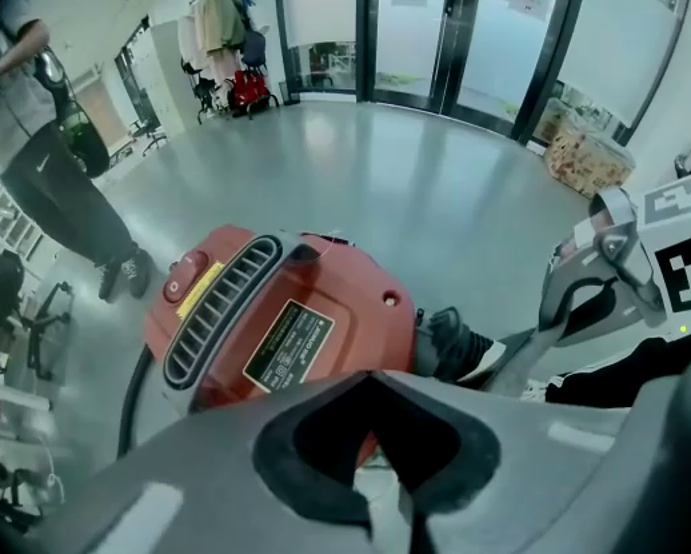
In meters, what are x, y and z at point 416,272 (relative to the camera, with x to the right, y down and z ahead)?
(0.228, -0.012, 0.615)

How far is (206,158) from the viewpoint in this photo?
1242mm

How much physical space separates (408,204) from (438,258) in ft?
0.915

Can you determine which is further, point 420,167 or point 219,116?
point 219,116

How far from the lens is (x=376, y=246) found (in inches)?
26.79

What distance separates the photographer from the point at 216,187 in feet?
3.258

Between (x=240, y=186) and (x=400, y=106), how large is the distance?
5.401 feet

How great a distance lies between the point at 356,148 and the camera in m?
1.049

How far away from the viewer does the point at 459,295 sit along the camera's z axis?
1.843ft

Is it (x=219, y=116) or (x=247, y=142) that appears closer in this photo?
(x=247, y=142)

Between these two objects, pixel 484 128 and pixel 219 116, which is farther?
pixel 219 116

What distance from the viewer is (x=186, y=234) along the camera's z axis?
83.7cm

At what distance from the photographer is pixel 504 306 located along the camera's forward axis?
523 mm

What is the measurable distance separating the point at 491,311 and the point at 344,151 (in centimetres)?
108.0

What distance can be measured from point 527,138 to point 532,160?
343 millimetres

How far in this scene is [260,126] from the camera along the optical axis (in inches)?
56.56

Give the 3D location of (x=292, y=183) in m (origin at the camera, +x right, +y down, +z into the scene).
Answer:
(-0.262, -0.452, 0.915)

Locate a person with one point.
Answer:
(64,182)
